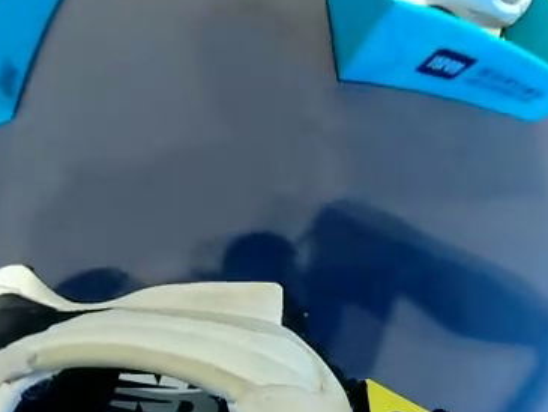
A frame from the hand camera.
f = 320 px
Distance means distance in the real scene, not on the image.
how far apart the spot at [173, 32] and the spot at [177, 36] 1.1 cm
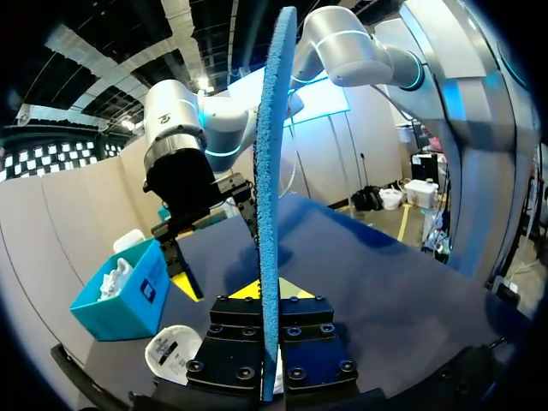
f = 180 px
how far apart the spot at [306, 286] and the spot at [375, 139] 253.5 cm
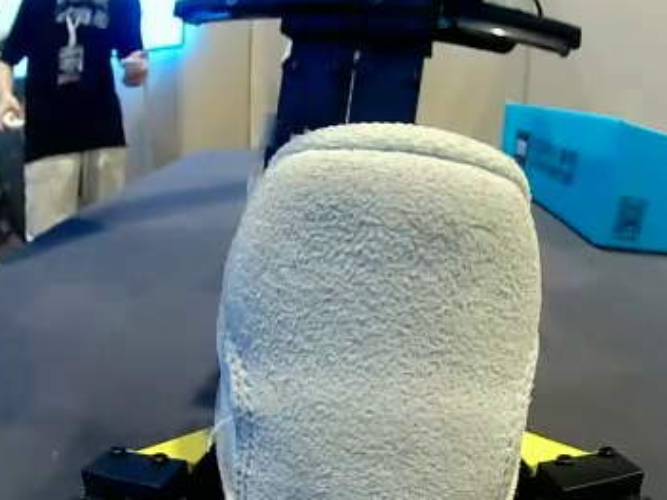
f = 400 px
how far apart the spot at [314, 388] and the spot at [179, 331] 18.0 cm
